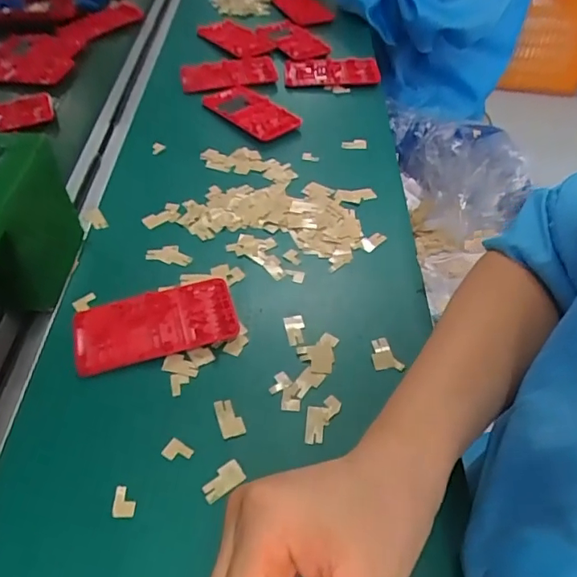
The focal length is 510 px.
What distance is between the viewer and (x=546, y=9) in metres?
1.626

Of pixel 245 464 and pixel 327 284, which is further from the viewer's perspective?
pixel 327 284

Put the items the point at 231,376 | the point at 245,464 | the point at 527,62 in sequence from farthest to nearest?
the point at 527,62 > the point at 231,376 > the point at 245,464

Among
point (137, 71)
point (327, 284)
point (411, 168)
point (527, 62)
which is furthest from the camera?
point (527, 62)

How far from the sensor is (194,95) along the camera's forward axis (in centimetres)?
65.0

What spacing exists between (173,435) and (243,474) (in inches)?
2.27

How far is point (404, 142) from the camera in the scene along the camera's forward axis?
2.884 feet

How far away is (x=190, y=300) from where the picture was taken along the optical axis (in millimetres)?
417

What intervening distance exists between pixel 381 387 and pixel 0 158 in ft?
1.058

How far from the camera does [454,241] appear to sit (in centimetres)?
79.5

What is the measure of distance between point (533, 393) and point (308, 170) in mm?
354

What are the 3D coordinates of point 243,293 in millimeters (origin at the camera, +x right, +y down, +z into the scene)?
(-38, 4, 430)

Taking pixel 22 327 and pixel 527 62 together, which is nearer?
pixel 22 327

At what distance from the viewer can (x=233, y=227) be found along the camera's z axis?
48.5 centimetres

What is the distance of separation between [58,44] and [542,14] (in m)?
1.522

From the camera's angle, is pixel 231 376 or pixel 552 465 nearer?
pixel 552 465

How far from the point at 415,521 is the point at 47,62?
751mm

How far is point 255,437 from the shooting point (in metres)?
0.347

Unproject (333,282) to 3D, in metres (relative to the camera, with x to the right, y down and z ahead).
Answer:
(0.039, -0.005, 0.443)

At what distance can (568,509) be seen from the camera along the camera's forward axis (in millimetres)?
224

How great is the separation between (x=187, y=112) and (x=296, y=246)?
0.874 feet

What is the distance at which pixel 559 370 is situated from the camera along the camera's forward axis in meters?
0.249

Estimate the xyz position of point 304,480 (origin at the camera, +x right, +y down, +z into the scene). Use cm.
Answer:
(0.6, 7.2, 19.0)
